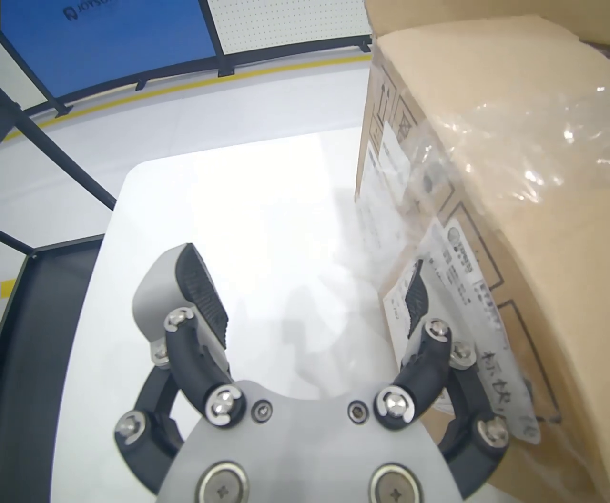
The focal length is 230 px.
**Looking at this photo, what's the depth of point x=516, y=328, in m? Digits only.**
0.064

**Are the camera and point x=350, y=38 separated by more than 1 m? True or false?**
True.

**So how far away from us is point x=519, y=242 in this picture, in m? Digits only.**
0.065

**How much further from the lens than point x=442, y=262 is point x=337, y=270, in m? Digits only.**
0.139

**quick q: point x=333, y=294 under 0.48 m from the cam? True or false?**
True.

